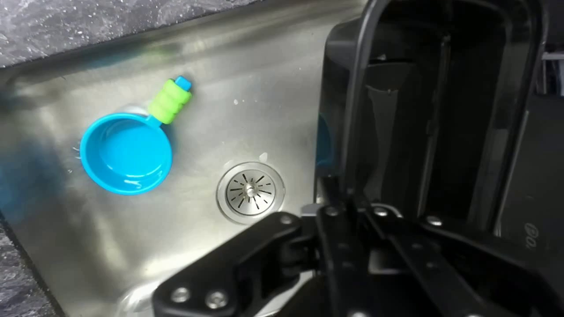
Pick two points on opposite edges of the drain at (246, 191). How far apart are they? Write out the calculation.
Actual size ≈ 11.2 cm
Opposite edges: (220, 205), (279, 176)
Size in the image = √((279 - 220)² + (205 - 176)²) = 66 px
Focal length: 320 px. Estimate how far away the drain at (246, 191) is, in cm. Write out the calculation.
Depth = focal length × actual size / size in the image = 320 × 11.2 / 66 = 54.3 cm
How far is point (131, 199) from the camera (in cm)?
51.4
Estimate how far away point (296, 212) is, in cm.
57.0
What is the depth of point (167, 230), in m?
0.54
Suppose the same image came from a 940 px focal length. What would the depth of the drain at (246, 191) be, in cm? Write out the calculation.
Depth = focal length × actual size / size in the image = 940 × 11.2 / 66 = 159.5 cm
